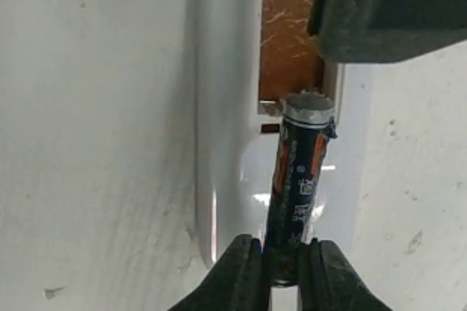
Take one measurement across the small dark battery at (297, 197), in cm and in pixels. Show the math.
Actual size ≈ 4.2 cm
Edge pixels: (286, 285), (312, 93)
Size in the image = sqrt((312 - 286)^2 + (285 - 93)^2) = 194 px
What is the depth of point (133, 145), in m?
0.195
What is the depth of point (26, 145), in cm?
18.7
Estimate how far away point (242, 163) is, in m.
0.183
